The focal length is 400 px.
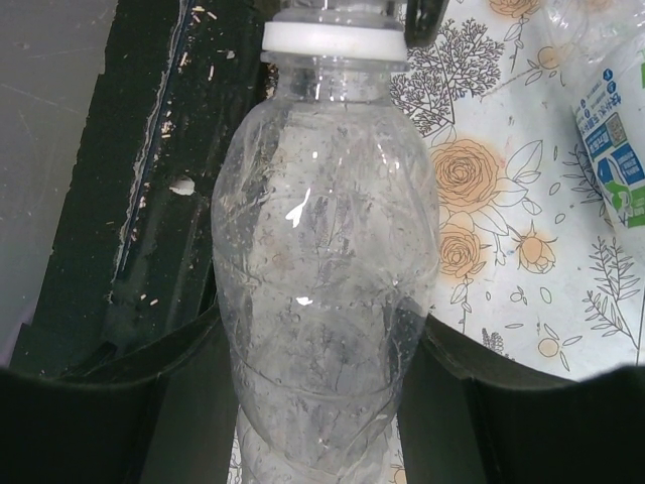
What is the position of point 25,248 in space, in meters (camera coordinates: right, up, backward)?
(-0.207, -0.002, -0.272)

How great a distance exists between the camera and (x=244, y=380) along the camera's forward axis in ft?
0.31

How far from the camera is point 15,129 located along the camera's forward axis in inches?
11.25

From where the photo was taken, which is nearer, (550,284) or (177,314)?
(550,284)

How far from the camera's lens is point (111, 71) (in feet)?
0.89

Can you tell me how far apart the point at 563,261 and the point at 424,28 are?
0.16 meters

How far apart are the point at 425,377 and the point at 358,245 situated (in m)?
0.04

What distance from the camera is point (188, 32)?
10.38 inches

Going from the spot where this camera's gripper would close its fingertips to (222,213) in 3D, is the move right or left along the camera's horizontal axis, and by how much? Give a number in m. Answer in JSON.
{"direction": "left", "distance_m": 0.020}

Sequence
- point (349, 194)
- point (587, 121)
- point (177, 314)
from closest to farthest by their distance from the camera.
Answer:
point (349, 194)
point (587, 121)
point (177, 314)

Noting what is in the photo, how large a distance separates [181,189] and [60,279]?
104 mm

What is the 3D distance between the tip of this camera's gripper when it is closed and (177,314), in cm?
13.2

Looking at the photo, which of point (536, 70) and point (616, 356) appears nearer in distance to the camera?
point (616, 356)

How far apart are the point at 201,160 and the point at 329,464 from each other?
8.16 inches

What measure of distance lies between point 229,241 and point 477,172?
0.17 m

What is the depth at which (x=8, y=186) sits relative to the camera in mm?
282

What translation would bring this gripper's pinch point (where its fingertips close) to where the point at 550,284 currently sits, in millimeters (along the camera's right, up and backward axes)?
(115, 0, -47)

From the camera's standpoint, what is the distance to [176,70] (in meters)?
0.26

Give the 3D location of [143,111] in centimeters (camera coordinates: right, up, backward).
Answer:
(-11.9, 8.9, -26.0)

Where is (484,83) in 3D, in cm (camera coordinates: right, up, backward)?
(8.8, 8.9, -21.4)

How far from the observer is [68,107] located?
0.28 m

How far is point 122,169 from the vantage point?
0.26 meters

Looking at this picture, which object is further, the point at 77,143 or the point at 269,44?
the point at 77,143

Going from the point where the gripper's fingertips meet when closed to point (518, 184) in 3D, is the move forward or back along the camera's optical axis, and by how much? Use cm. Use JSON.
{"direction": "forward", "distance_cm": 5.6}

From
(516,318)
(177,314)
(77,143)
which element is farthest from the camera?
(77,143)

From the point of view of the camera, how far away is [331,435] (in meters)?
0.09
